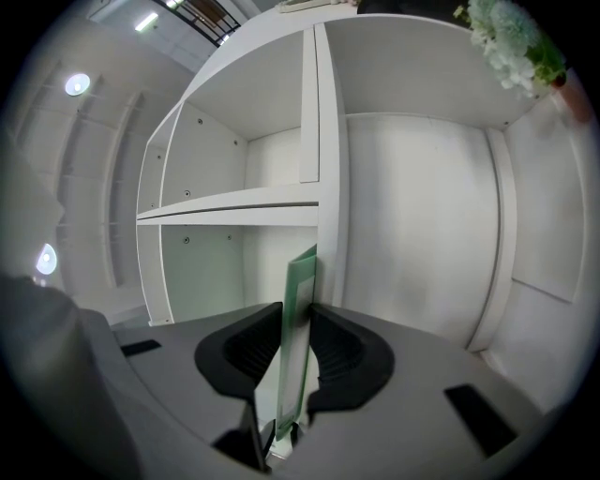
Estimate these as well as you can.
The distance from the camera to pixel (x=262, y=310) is 0.089 m.
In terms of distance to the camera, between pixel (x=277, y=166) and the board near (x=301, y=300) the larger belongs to pixel (x=277, y=166).
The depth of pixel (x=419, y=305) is 0.262 m.
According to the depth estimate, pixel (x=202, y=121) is 0.246 m from the camera.
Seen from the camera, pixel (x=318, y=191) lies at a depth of 0.098 m.
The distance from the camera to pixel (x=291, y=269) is 0.095 m.
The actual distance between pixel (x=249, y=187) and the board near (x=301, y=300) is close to 0.410 m.
